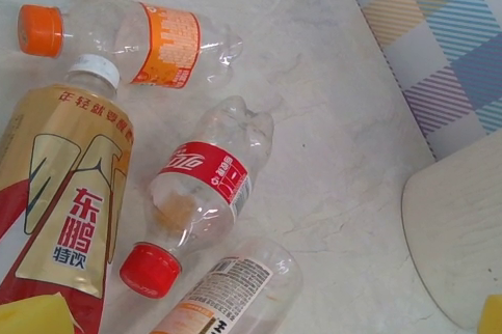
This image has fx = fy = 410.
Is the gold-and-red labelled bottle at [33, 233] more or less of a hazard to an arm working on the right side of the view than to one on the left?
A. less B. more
A
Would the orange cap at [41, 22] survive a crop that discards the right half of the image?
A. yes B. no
A
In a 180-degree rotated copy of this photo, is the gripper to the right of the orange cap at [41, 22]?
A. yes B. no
B
